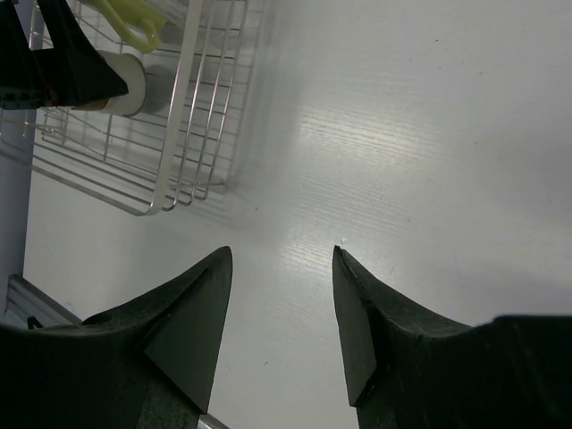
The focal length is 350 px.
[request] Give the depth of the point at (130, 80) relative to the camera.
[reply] That's 408 millimeters.
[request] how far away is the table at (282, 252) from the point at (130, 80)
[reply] Somewhere around 268 millimeters.
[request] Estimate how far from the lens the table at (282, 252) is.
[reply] Roughly 387 millimeters.
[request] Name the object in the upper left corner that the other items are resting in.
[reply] It is a white wire rack.
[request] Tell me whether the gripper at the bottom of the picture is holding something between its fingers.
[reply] No, there is nothing between its two fingers.
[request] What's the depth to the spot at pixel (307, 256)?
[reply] Roughly 373 millimeters from the viewpoint.
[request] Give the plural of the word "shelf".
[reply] The plural of "shelf" is "shelves".
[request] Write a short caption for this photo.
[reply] Robot gripper near a wire rack
